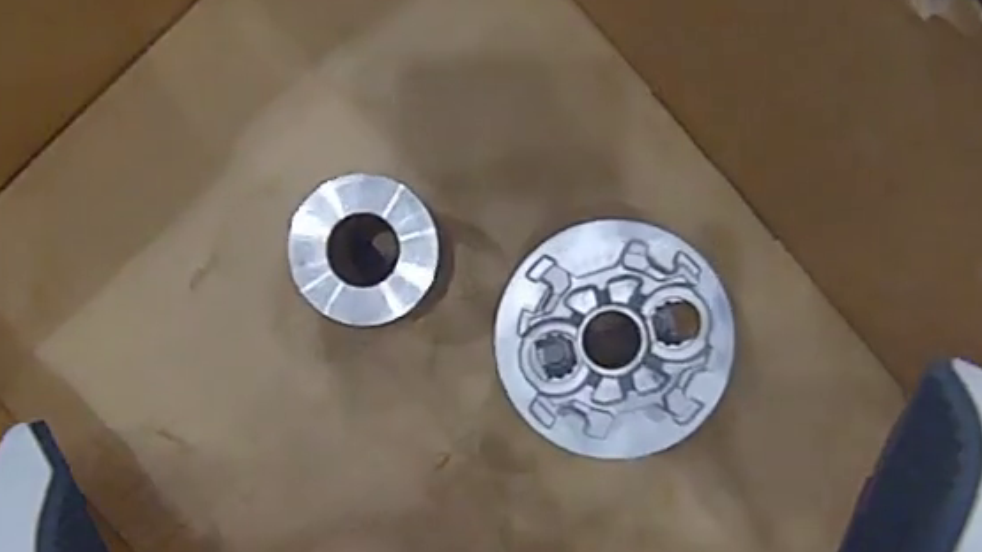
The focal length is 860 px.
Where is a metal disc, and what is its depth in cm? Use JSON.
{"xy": [614, 328], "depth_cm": 21.7}
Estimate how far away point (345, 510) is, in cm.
27.4
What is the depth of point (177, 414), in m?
0.27
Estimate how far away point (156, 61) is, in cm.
26.7
